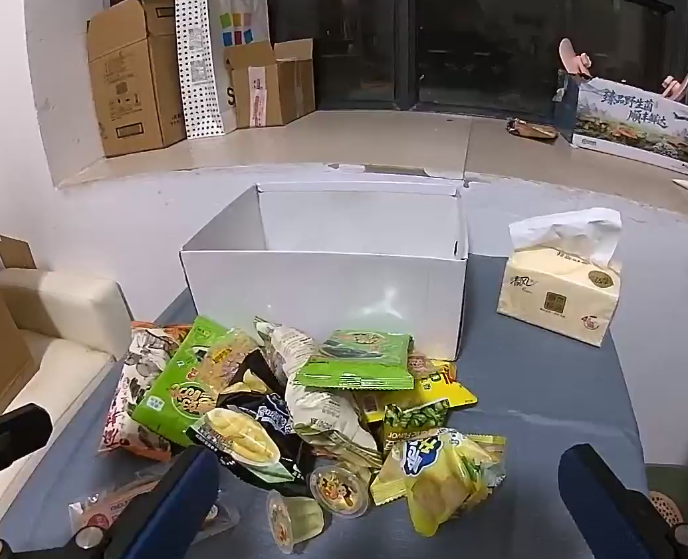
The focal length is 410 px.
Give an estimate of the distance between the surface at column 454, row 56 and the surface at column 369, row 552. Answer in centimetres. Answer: 106.6 centimetres
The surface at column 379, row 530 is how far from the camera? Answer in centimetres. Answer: 25.8 centimetres
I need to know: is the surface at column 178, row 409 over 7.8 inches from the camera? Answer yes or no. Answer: Yes
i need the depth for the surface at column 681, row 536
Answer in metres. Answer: 0.048 metres
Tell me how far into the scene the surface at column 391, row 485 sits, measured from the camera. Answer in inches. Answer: 10.6 inches
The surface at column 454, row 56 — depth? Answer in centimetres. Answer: 92.2 centimetres
